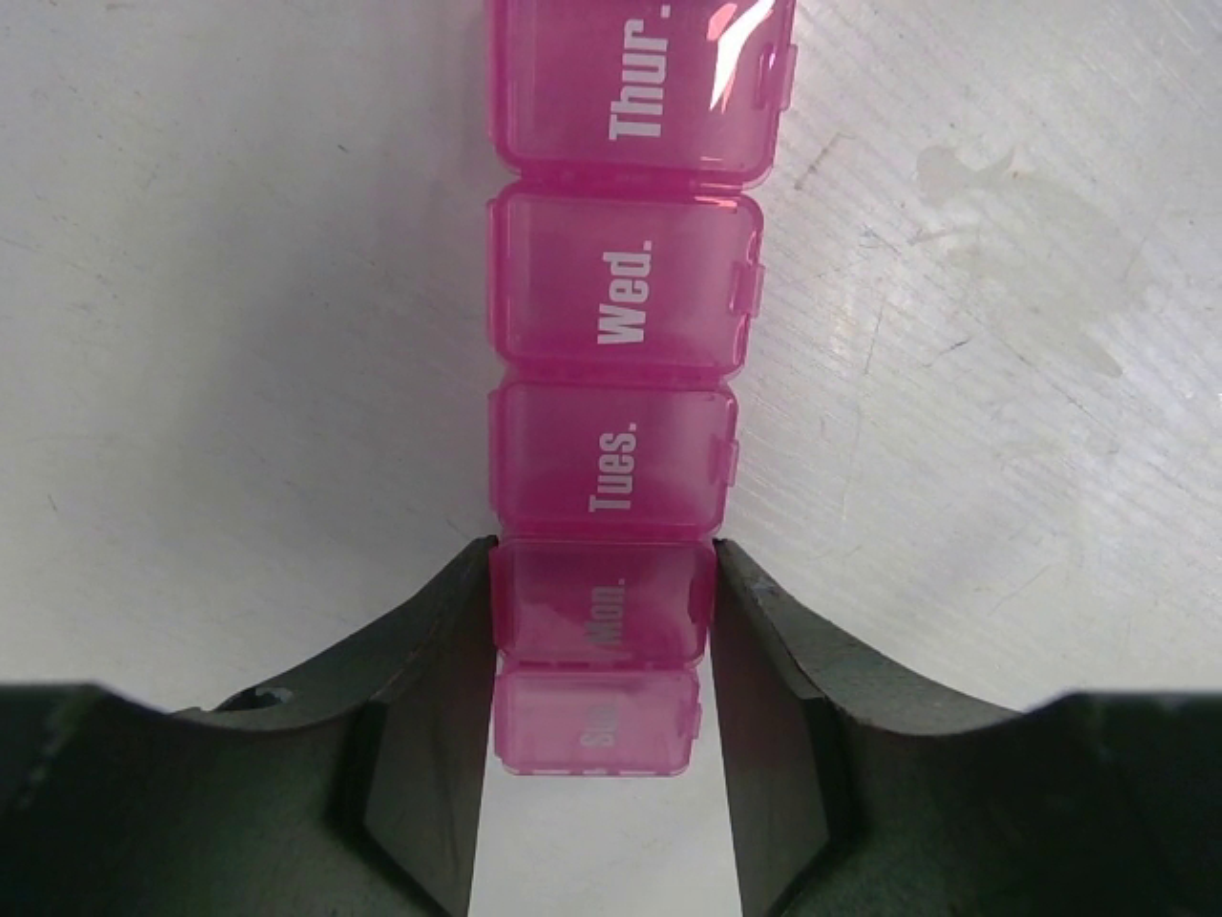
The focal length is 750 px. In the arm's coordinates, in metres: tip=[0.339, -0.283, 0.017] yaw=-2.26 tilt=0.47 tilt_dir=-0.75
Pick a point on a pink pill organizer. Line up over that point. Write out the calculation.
Pink pill organizer: pixel (634, 109)
Spot straight below the gripper: (607, 556)
Gap right in the image ≈ 0.003 m
Gap up in the image ≈ 0.079 m
Image right, in the arm's axes = (cos(yaw), sin(yaw)) = (cos(-2.26), sin(-2.26)) = (-0.636, -0.772)
Image up, in the arm's axes = (-sin(yaw), cos(yaw)) = (0.772, -0.636)
Move = gap right · image right + gap up · image up = 0.003 · (-0.636, -0.772) + 0.079 · (0.772, -0.636) = (0.059, -0.053) m
New position = tip + move = (0.339, -0.283) + (0.059, -0.053) = (0.398, -0.336) m
Distance to move = √(0.059² + (-0.053)²) = 0.079 m
Lined up before the move (within 0.02 m)? 0.079 ≥ 0.02, so no
